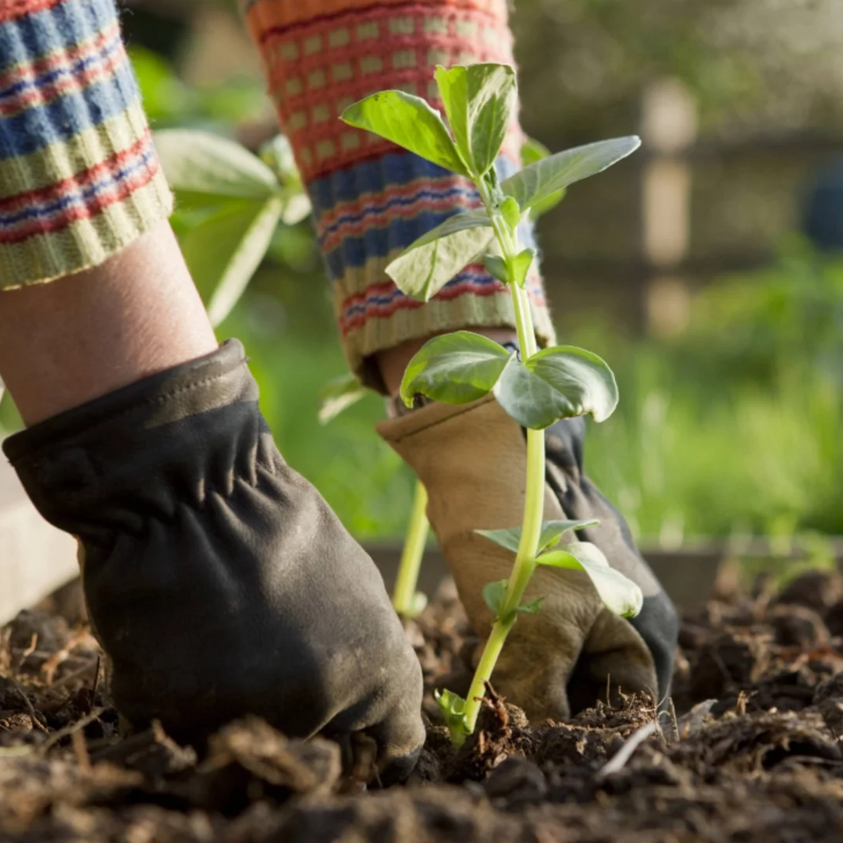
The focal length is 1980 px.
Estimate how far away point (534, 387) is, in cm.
67.7
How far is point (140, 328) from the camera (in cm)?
69.5
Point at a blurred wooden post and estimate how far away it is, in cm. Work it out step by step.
Pixel: (666, 203)
Opposite edges: (666, 335), (669, 80)
Apparent span = √((669 - 666)² + (335 - 80)²) = 255 px
True span ≈ 50.5 cm
Depth = focal length × true span / apparent span = 1980 × 50.5 / 255 = 392.1 cm
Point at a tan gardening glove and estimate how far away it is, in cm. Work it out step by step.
Pixel: (570, 602)
Opposite edges: (435, 403), (624, 691)
Apparent span = √((624 - 435)² + (691 - 403)²) = 344 px
True span ≈ 14.1 cm
Depth = focal length × true span / apparent span = 1980 × 14.1 / 344 = 81.2 cm
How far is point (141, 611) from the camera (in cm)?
68.3
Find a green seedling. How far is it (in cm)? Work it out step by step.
Pixel: (486, 359)
Opposite edges: (462, 743), (468, 71)
Apparent span = √((468 - 462)² + (743 - 71)²) = 672 px
True span ≈ 24.0 cm
Depth = focal length × true span / apparent span = 1980 × 24.0 / 672 = 70.7 cm
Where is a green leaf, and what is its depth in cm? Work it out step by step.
Pixel: (566, 170)
Opposite edges: (507, 193), (639, 140)
Apparent span = √((639 - 507)² + (193 - 140)²) = 142 px
True span ≈ 5.2 cm
Depth = focal length × true span / apparent span = 1980 × 5.2 / 142 = 72.5 cm
